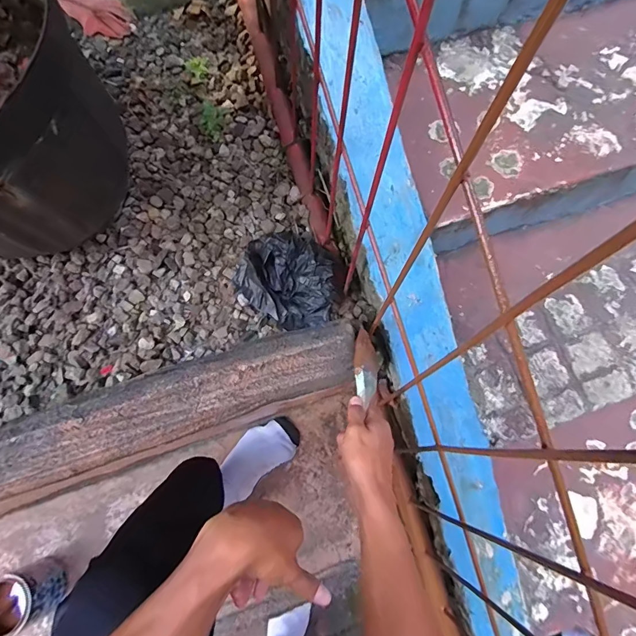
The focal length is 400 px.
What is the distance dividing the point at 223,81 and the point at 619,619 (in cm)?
165.0

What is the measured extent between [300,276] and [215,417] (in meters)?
0.296

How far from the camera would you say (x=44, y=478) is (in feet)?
2.000

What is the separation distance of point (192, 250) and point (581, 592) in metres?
1.075

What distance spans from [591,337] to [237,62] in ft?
3.250

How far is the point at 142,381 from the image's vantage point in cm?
62.2

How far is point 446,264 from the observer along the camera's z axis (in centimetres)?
86.0

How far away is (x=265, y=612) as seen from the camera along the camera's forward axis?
0.851 metres

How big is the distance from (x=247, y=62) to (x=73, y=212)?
0.557 m

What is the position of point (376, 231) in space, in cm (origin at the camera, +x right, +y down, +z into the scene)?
(10.3, -15.6, 70.4)

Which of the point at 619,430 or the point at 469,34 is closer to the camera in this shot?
the point at 469,34

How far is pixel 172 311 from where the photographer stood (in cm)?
77.0

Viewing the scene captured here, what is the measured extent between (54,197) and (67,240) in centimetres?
11.0

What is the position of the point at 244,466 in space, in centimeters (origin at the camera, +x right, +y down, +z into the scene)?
(-15.7, 30.8, 85.8)

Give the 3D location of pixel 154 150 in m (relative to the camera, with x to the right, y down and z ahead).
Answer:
(-0.358, -0.367, 0.834)

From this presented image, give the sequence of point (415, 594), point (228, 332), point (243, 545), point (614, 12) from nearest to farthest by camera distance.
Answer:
point (243, 545), point (415, 594), point (228, 332), point (614, 12)

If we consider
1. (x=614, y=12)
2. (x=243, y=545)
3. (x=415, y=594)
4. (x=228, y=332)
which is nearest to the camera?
(x=243, y=545)

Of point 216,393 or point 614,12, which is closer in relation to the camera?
point 216,393

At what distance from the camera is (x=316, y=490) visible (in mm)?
921

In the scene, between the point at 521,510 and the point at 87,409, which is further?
the point at 521,510

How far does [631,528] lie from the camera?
94.9 centimetres

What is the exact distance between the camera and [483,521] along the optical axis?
0.793m

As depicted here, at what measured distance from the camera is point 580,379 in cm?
80.7
